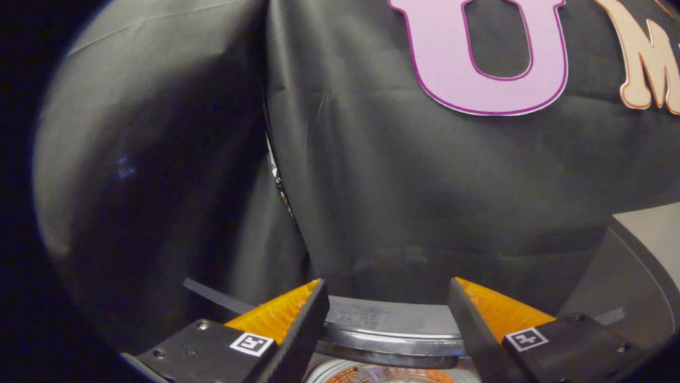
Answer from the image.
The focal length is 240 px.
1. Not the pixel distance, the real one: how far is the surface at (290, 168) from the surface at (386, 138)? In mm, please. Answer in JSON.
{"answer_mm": 150}
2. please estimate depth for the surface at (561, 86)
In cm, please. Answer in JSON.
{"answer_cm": 17}
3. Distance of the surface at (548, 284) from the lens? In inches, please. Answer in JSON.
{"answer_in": 11}
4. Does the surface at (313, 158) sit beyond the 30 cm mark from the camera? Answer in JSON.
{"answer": true}
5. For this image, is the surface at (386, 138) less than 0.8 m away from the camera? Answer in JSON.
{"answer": true}
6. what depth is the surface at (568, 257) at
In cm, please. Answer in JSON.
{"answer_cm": 25}
